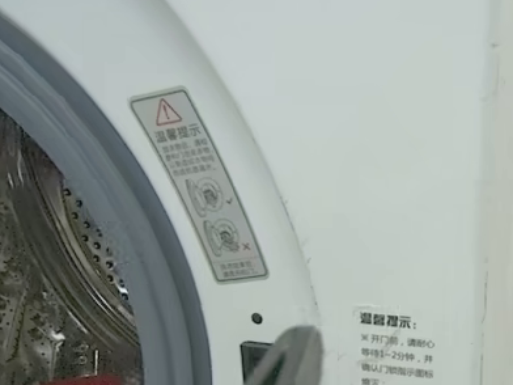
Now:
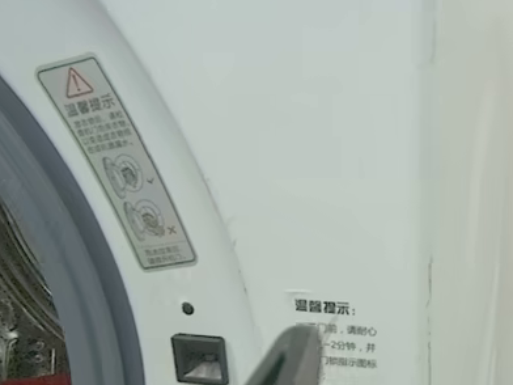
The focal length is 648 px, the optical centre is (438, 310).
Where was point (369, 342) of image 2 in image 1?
[427, 354]
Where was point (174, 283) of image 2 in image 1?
[246, 295]
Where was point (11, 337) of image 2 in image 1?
[57, 339]
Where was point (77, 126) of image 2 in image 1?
[165, 151]
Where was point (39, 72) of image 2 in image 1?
[132, 102]
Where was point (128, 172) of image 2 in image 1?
[210, 193]
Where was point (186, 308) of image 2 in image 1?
[255, 318]
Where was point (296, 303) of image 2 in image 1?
[361, 316]
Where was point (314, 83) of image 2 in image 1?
[388, 119]
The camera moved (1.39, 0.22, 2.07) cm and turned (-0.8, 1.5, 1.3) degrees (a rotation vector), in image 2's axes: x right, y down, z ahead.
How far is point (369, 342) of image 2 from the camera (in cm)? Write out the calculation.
In image 1: (427, 354)
Lens distortion: small
With the camera's turn undone = (427, 354) rotated by (0.8, -1.5, -1.3) degrees = (411, 345)
Parallax in x = 411 − 369 = 42 px
Pixels from centre = 411 − 438 = -27 px
Depth = (focal length × move right − pixels from centre × move ahead) / parallax = (648 × 1.39 − (-27) × 2.07) / 42 = (900.72 − (-55.89)) / 42 = 956.61 / 42 = 22.8 cm
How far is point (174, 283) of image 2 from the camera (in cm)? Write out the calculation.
In image 1: (246, 295)
Lens distortion: small
With the camera's turn undone = (246, 295) rotated by (0.8, -1.5, -1.3) degrees = (227, 290)
Parallax in x = 227 − 174 = 53 px
Pixels from centre = 227 − 438 = -211 px
Depth = (focal length × move right − pixels from centre × move ahead) / parallax = (648 × 1.39 − (-211) × 2.07) / 53 = (900.72 − (-436.77)) / 53 = 1337.49 / 53 = 25.2 cm
